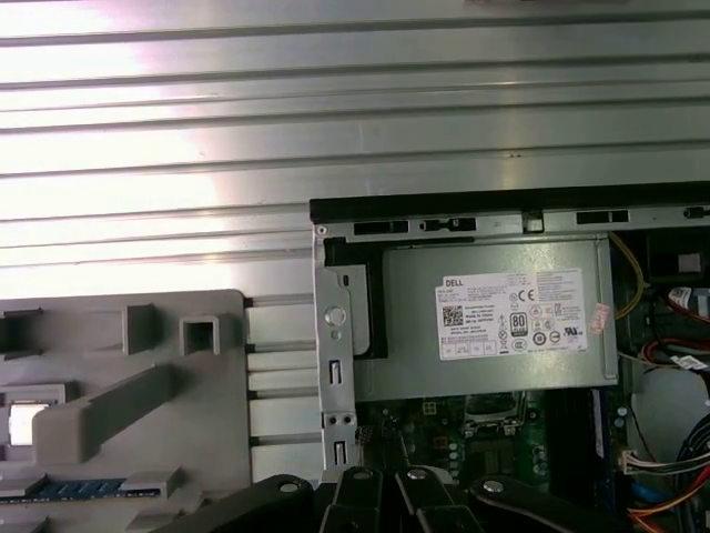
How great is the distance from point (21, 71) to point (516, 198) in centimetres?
43.3

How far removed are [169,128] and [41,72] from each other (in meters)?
0.12

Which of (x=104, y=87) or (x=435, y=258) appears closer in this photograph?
(x=435, y=258)

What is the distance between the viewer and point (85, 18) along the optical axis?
1.265 feet

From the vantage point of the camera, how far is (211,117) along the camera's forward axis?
0.39 metres

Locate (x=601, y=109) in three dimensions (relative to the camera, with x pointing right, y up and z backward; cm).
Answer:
(22.5, 14.8, -39.4)

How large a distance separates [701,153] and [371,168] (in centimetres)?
30.0

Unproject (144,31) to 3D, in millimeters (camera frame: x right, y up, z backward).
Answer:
(-186, 214, -387)

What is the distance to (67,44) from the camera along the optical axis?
15.16 inches

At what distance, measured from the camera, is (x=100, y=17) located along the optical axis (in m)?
0.39

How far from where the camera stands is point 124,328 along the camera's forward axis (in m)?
0.33

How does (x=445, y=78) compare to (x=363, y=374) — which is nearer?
(x=363, y=374)

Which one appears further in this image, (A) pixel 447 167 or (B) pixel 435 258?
(A) pixel 447 167

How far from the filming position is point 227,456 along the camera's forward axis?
0.37 meters

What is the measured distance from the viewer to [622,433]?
366mm

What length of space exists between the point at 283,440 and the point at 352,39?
14.09 inches

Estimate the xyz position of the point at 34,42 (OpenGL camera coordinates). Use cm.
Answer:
(-28.2, 20.3, -38.5)

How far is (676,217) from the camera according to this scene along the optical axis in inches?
8.68

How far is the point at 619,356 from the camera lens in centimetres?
36.6

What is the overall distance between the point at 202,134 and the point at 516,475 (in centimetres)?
39.6

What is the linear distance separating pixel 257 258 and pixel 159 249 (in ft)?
0.28
